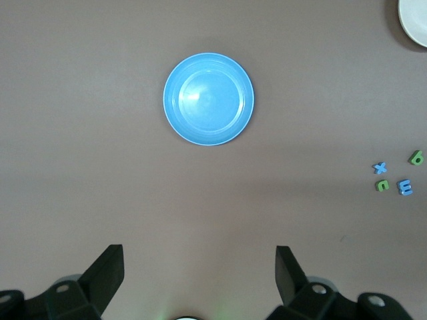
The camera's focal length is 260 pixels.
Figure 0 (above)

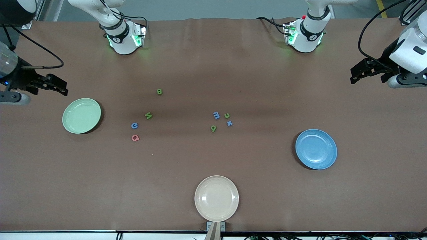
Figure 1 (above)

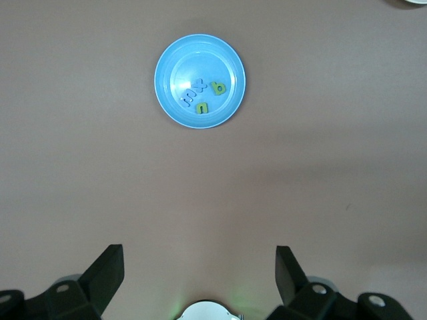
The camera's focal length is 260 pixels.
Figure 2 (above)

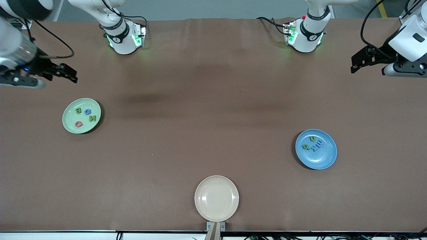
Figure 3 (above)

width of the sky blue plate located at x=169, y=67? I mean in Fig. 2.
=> 20 centimeters
